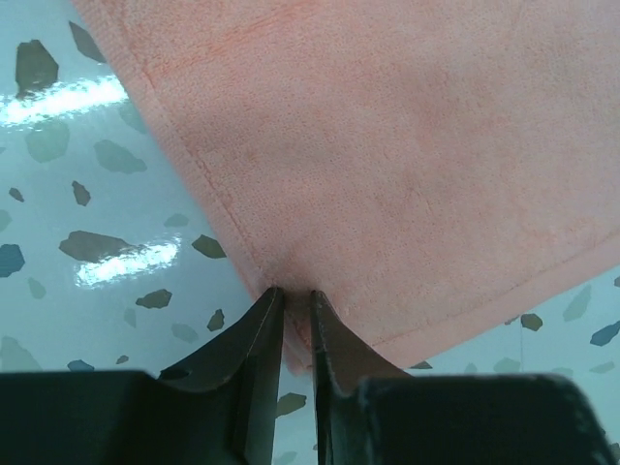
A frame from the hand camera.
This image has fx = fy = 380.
**How far does the arm still need to advance before the fingertips are even with the pink towel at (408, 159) in inches? Digits only.**
1.4

**I need to center on the pink towel. Shift left or right?**
right

